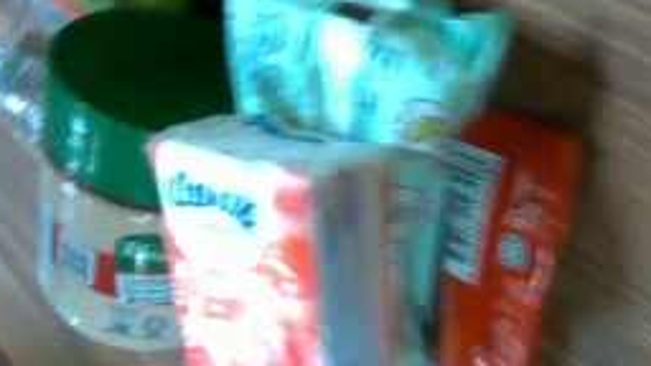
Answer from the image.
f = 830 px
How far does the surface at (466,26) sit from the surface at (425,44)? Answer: Just about 9 mm.
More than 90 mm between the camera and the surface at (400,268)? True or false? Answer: True.
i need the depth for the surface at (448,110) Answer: 171 mm, roughly.
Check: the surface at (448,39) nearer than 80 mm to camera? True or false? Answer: False.
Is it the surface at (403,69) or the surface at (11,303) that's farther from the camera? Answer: The farther one is the surface at (11,303).
